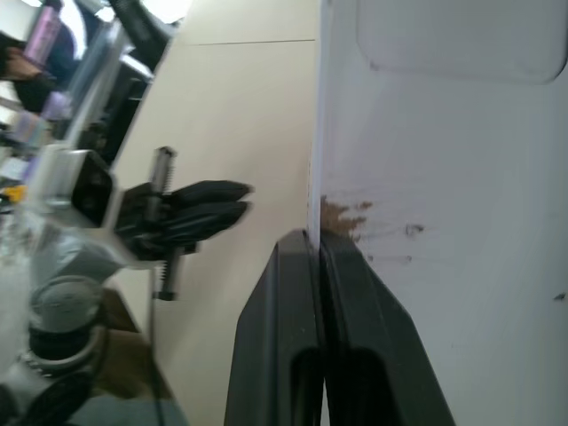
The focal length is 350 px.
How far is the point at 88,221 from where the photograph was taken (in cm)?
22.1

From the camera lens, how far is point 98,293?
1.002 ft

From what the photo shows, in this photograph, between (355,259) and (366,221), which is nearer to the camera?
(355,259)

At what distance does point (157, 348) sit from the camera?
389 millimetres

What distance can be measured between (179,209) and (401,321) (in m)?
0.207

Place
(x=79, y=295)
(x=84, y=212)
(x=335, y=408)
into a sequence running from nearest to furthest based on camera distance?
(x=335, y=408) < (x=84, y=212) < (x=79, y=295)

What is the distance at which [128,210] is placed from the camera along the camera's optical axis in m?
0.242

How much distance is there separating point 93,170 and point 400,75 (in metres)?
0.188

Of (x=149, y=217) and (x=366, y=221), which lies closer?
(x=366, y=221)

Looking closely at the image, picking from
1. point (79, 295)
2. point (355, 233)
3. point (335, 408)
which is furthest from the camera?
point (79, 295)

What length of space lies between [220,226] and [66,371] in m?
0.227

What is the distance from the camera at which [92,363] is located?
1.101 ft

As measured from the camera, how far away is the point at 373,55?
0.434 ft

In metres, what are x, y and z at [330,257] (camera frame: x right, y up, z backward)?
(0.011, -0.010, -0.074)

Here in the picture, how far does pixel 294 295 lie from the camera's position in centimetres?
6.6

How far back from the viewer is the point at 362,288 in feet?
0.220

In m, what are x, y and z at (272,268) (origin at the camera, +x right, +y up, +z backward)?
(-0.002, -0.012, -0.074)

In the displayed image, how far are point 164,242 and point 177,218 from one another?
22 millimetres

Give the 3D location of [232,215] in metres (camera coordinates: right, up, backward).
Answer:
(-0.030, -0.002, -0.231)

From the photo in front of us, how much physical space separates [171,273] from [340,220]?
6.74 inches

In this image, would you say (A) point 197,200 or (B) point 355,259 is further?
(A) point 197,200

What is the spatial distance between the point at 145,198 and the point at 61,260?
101mm

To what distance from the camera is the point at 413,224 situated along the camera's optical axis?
0.121 metres
